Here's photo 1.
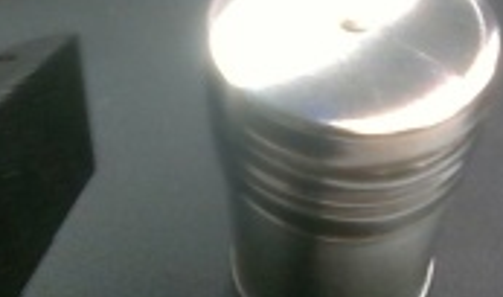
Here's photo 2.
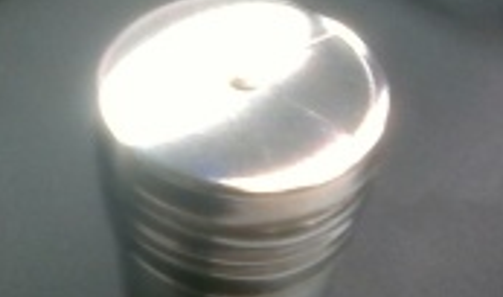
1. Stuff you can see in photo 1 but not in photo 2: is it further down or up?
down
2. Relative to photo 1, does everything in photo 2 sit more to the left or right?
left
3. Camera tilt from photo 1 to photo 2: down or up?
up
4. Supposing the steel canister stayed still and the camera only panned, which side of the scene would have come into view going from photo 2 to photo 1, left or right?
left
